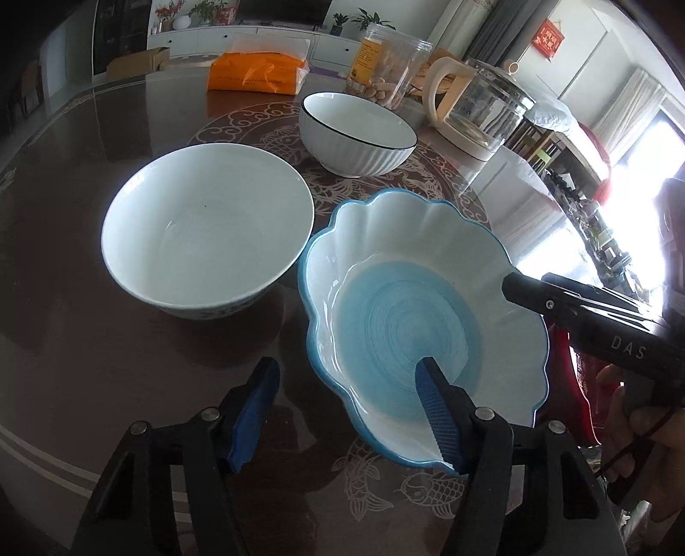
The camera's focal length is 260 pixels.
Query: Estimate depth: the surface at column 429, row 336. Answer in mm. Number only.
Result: 173
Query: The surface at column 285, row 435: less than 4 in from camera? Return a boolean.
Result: false
